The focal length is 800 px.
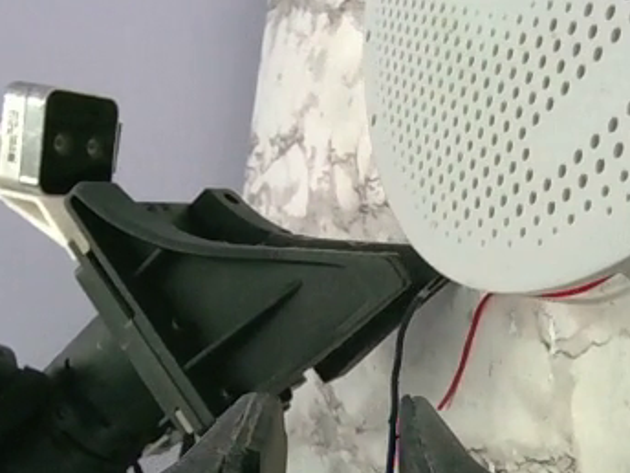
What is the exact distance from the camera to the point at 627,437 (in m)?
0.202

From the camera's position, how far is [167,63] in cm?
75.1

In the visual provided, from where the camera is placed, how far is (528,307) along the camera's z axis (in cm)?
25.7

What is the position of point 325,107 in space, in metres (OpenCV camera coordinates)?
(0.007, -0.080, 0.511)

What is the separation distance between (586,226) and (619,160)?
12 millimetres

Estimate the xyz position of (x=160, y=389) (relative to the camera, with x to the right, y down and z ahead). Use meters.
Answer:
(-0.054, 0.054, 0.279)

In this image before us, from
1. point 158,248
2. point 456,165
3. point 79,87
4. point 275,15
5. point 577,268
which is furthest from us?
point 79,87

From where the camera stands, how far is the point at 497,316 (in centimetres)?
27.6

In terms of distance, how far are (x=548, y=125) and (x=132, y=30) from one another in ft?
2.152

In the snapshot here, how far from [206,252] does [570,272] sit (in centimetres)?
16.7

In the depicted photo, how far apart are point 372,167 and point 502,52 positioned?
258mm

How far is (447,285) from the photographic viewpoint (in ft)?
1.036

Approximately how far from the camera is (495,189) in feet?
0.507

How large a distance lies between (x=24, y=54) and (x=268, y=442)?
667 mm

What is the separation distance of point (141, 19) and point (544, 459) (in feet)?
2.010

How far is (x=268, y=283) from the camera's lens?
0.271m

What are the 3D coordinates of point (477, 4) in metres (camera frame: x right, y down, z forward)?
(0.035, -0.049, 0.173)

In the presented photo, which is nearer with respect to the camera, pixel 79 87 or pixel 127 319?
pixel 127 319

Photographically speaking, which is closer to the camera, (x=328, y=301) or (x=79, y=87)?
(x=328, y=301)

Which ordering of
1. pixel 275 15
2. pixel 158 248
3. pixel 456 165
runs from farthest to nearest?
pixel 275 15
pixel 158 248
pixel 456 165

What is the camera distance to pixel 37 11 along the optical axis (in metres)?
0.722

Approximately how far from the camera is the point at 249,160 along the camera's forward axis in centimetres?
71.5

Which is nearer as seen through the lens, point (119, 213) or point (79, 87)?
point (119, 213)
